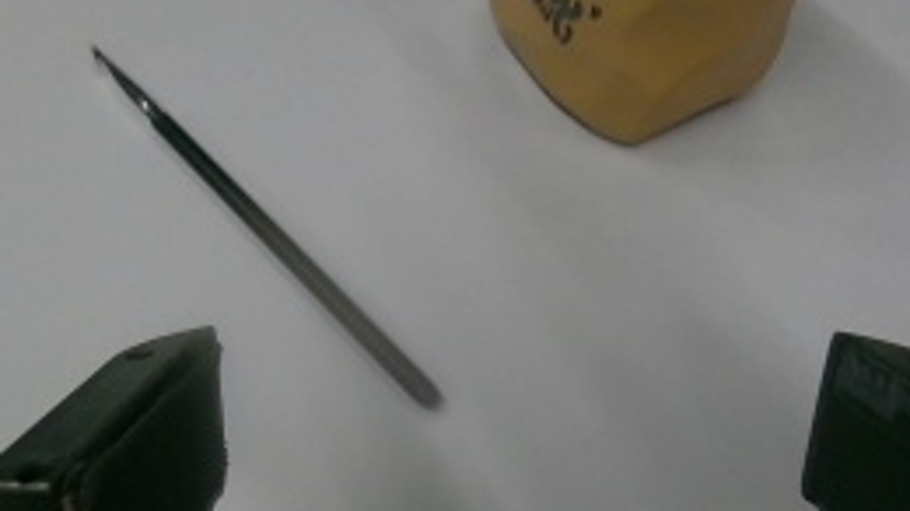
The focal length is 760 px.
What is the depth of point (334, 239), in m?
0.197
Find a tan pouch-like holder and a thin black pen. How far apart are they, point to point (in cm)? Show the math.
Tan pouch-like holder: pixel (638, 1), depth ≈ 17.1 cm
Thin black pen: pixel (253, 215), depth ≈ 19.8 cm
Offset in the image plane ≈ 10.3 cm
Depth offset = 19.8 - 17.1 = 2.7 cm
Total distance = √(offset in the image plane² + depth offset²) = √(10.3² + 2.7²) = 10.6 cm
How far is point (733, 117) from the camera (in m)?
0.217
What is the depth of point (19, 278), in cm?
19.1
